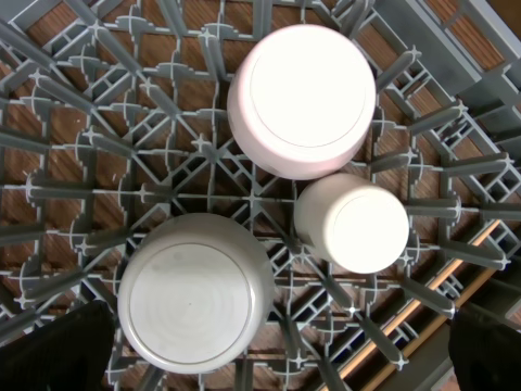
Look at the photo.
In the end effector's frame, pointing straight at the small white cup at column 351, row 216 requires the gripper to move down.
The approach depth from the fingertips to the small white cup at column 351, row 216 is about 12 centimeters.
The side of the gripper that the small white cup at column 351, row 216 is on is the right.
